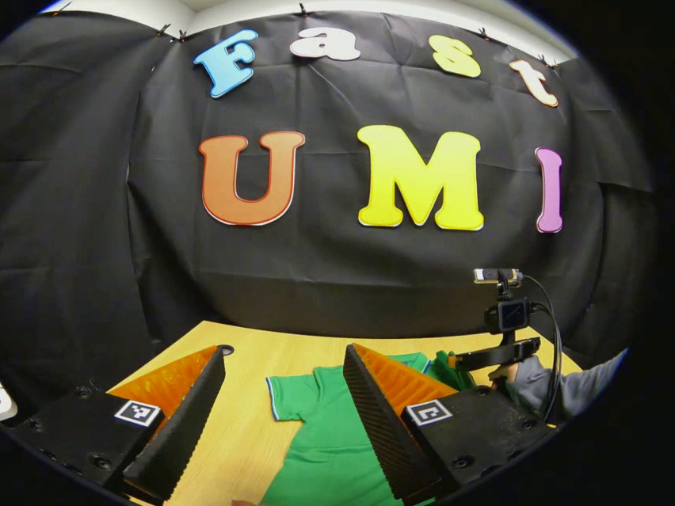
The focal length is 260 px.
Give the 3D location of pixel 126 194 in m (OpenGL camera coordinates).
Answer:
(-0.673, 0.219, -0.589)

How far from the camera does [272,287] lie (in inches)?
25.75

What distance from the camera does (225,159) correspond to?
0.65m

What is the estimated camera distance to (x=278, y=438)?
282mm

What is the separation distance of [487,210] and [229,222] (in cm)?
72.8

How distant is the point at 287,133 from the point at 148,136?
1.583 ft

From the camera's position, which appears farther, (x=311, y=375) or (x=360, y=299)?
(x=360, y=299)

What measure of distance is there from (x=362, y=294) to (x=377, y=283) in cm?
4.9

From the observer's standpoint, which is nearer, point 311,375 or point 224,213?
point 311,375

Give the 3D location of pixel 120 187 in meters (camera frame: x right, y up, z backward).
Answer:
(-0.680, 0.243, -0.564)

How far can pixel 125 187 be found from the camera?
0.58m

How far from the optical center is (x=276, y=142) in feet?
2.12

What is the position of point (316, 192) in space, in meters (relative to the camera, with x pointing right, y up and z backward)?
(-0.051, 0.178, -0.643)

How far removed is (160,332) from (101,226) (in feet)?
1.55

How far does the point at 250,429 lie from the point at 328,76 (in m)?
1.02

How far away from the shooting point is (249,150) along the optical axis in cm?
65.1

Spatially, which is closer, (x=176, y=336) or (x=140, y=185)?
(x=140, y=185)

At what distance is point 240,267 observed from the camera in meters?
0.66

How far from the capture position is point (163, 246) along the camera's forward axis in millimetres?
639

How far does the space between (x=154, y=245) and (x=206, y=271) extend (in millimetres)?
214

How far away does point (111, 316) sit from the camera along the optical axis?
0.53 metres
